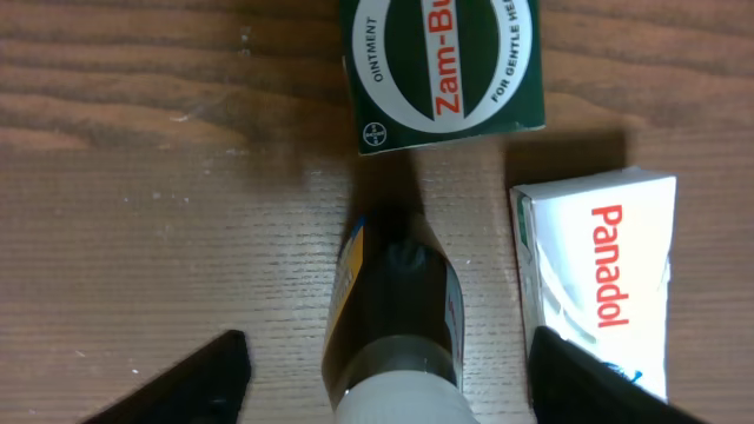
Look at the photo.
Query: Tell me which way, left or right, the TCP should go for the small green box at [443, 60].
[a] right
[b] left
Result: [a]
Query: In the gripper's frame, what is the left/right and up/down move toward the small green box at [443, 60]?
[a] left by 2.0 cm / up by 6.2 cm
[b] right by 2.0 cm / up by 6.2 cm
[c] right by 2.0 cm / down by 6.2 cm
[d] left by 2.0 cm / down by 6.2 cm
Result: [b]
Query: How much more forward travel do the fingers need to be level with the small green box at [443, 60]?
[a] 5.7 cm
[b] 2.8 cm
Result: [a]
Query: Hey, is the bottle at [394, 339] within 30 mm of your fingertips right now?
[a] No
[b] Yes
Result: [b]
